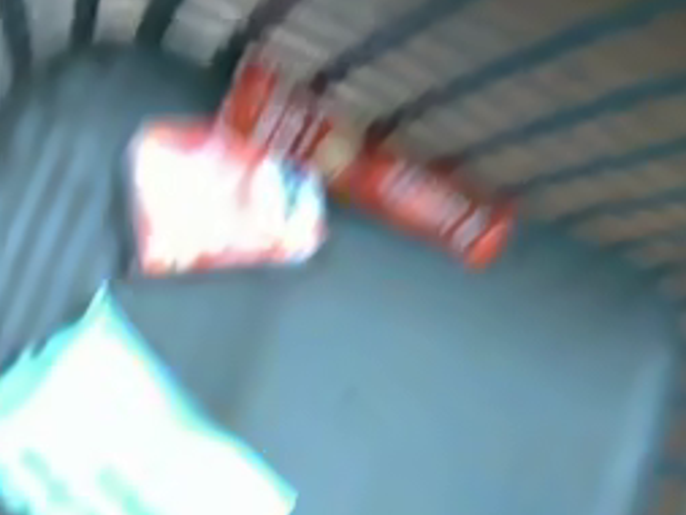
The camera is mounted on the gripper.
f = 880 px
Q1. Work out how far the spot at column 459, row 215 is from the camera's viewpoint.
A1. Approximately 40.6 cm.

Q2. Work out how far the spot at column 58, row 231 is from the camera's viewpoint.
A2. Approximately 35.9 cm.

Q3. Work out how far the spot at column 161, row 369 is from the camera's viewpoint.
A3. Approximately 37.3 cm.

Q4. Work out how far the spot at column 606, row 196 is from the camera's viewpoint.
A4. Approximately 37.6 cm.

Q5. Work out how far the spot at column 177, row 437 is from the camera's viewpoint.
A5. Approximately 35.7 cm.

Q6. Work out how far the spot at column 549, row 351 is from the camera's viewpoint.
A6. Approximately 44.2 cm.

